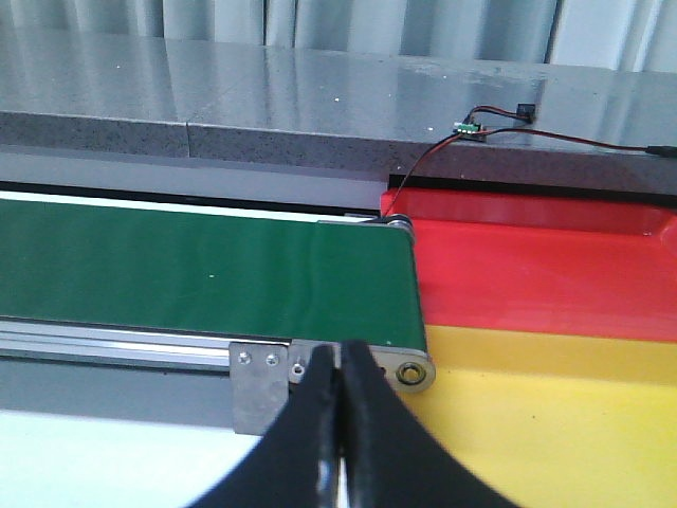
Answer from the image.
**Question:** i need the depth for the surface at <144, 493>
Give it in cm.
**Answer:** 27.9

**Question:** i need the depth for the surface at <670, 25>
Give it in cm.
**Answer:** 104.3

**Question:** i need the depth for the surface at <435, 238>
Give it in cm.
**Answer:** 55.0

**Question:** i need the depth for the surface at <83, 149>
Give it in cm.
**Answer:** 57.7

